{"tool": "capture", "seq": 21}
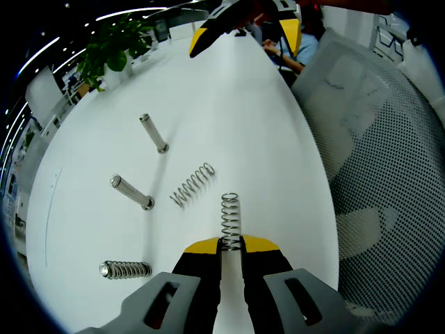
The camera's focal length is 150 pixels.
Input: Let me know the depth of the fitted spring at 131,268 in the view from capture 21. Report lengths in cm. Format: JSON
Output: {"estimate_cm": 8.6}
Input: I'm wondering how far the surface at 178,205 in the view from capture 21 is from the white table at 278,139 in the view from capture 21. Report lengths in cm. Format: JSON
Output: {"estimate_cm": 14.4}
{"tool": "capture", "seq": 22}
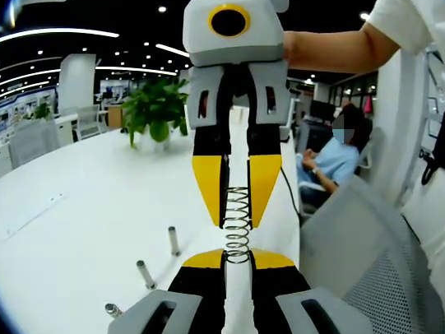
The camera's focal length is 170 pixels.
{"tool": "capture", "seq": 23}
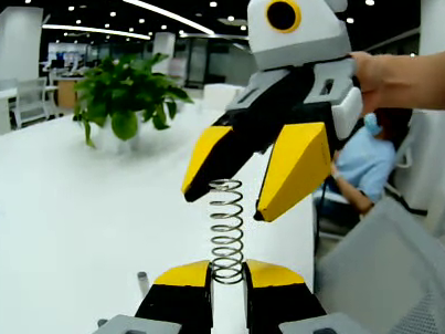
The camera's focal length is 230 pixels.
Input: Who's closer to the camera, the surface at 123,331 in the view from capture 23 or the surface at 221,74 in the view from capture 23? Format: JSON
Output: {"estimate": "surface at 123,331 in the view from capture 23"}
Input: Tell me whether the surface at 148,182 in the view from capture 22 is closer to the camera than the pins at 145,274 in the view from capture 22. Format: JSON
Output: {"estimate": false}
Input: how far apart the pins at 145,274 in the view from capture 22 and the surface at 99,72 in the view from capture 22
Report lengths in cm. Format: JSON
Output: {"estimate_cm": 656.5}
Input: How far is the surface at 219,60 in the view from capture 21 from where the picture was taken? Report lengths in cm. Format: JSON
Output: {"estimate_cm": 35.7}
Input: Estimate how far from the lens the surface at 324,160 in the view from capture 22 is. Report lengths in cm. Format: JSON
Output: {"estimate_cm": 98.7}
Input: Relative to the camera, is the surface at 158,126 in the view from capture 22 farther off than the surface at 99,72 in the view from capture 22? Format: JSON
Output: {"estimate": false}
